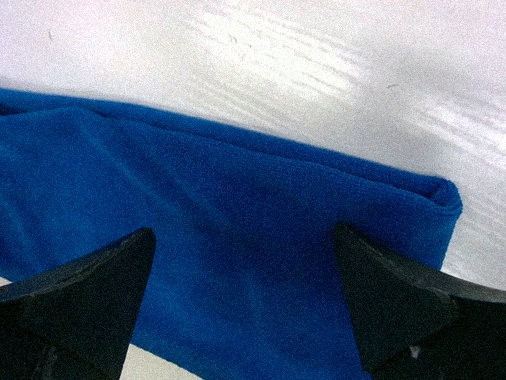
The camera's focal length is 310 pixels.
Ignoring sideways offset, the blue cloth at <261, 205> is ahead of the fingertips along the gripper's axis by 0.01 meters.
